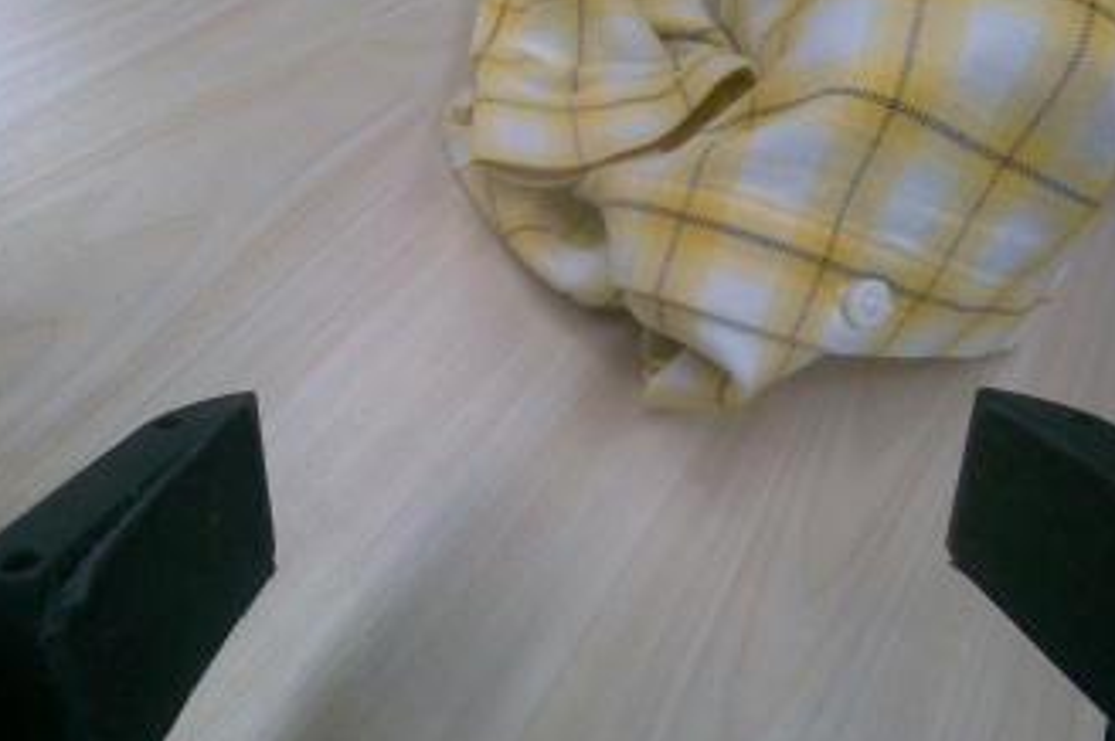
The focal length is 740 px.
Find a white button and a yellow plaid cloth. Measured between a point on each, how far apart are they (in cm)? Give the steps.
White button: at (865, 294), depth ≈ 14.7 cm
Yellow plaid cloth: at (790, 151), depth ≈ 13.5 cm
Difference across the image ≈ 3.2 cm
Depth difference = 14.7 - 13.5 = 1.2 cm
Total distance = sqrt(difference across the image^2 + depth difference^2) = sqrt(3.2^2 + 1.2^2) = 3.4 cm
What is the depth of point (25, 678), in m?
0.057
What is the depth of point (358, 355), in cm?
16.9
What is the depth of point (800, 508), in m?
0.174
